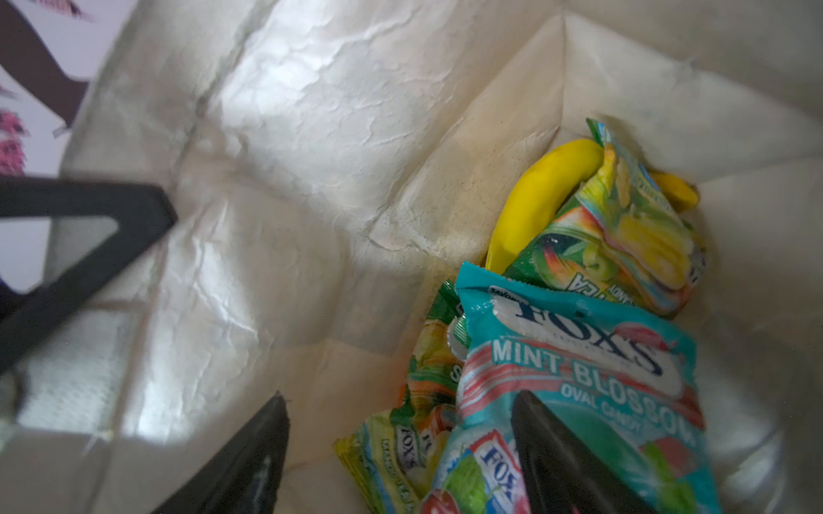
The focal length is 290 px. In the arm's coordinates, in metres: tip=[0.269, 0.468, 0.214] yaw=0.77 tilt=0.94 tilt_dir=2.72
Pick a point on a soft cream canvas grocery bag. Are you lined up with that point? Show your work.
Soft cream canvas grocery bag: pixel (338, 132)
Where the gripper would land if it went straight down: (453, 392)
Gap right in the image ≈ -0.021 m
Gap up in the image ≈ 0.103 m
Image right, in the arm's axes = (cos(yaw), sin(yaw)) = (cos(0.77), sin(0.77)) = (0.718, 0.696)
Image up, in the arm's axes = (-sin(yaw), cos(yaw)) = (-0.696, 0.718)
Move = gap right · image right + gap up · image up = -0.021 · (0.718, 0.696) + 0.103 · (-0.696, 0.718) = (-0.087, 0.059) m
Goal = tip + move = (0.269, 0.468) + (-0.087, 0.059) = (0.182, 0.527) m
Distance to move = √((-0.087)² + 0.059²) = 0.105 m
Lined up (within 0.02 m)? 0.105 ≥ 0.02, so no
